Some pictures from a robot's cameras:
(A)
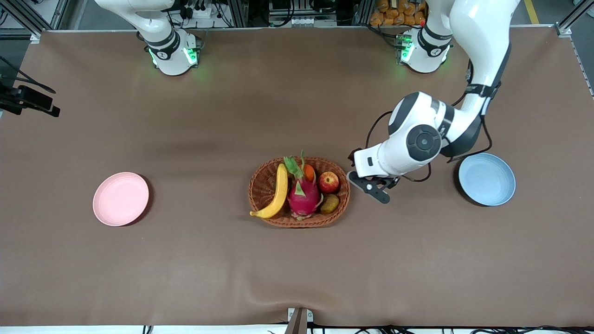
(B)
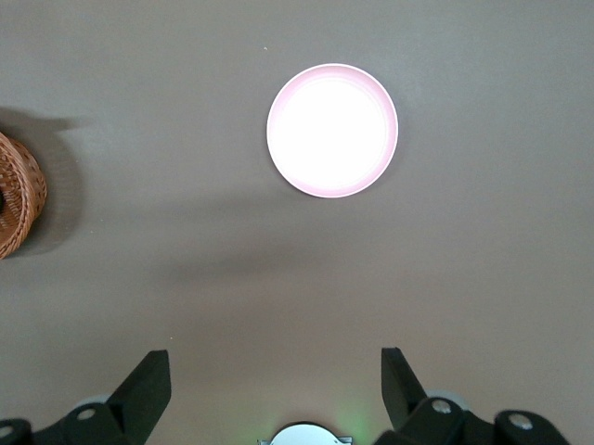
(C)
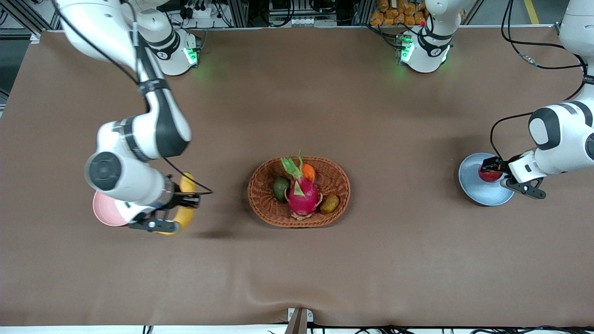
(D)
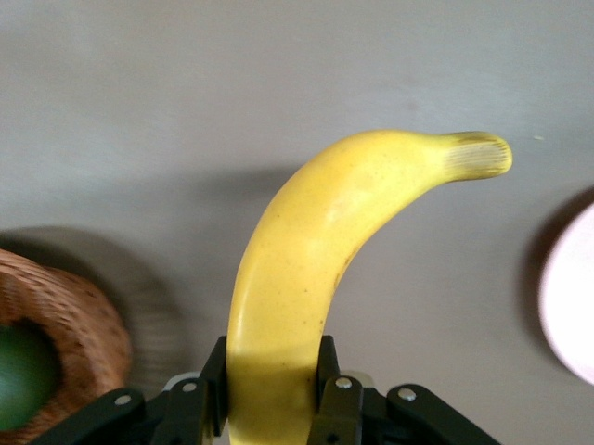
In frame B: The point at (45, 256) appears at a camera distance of 63 cm.
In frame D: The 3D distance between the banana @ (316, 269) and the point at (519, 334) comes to 30 cm.
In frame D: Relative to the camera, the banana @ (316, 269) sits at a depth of 12 cm.
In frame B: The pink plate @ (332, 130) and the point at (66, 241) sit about 50 cm from each other.
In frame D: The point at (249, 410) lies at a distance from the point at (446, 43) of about 31 cm.
